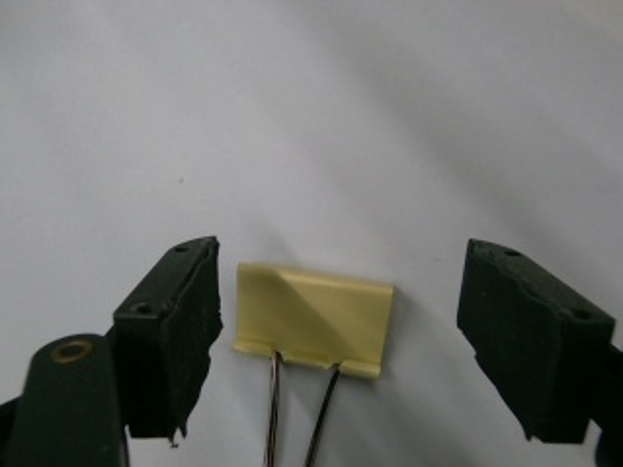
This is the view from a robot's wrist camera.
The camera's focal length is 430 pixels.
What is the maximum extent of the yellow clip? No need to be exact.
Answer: I'd put the yellow clip at 4 cm.
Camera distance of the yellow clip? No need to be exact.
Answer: It's about 12 cm away.
